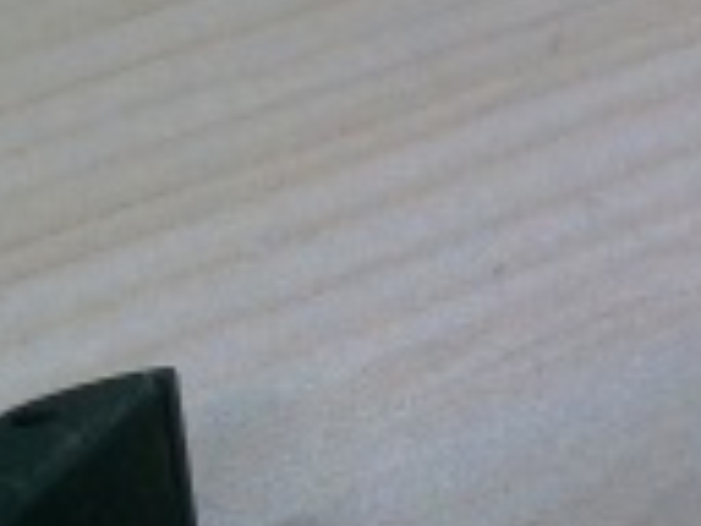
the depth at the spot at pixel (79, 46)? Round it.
0.14 meters
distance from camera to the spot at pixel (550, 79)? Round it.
0.12 meters
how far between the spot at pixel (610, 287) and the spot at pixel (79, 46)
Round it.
0.06 meters
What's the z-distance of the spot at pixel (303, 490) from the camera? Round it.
0.11 meters
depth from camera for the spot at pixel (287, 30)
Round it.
0.13 meters
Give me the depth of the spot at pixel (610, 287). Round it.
0.11 meters
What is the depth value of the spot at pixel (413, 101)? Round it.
0.13 meters
